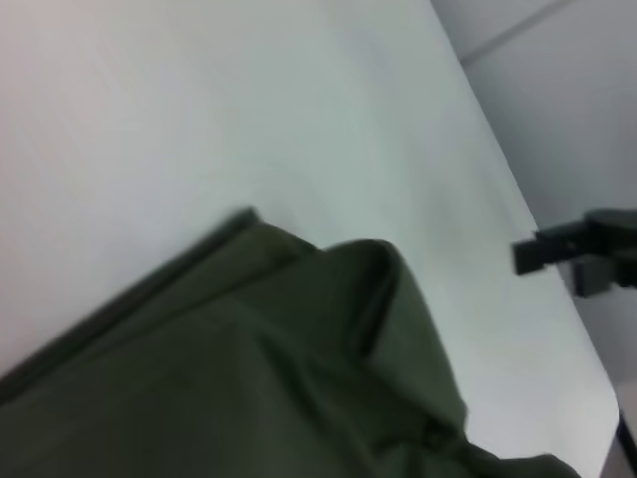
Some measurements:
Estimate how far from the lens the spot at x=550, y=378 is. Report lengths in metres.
It's 0.639 metres away.

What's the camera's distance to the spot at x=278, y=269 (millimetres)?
371 millimetres, roughly.

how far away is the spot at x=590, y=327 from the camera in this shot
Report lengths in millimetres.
781 millimetres, roughly.

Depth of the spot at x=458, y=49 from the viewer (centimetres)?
The camera is 78.4 centimetres from the spot at x=458, y=49.

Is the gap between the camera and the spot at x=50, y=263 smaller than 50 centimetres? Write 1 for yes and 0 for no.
1

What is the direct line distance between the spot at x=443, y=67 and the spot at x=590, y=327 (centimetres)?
The distance is about 31.5 centimetres.

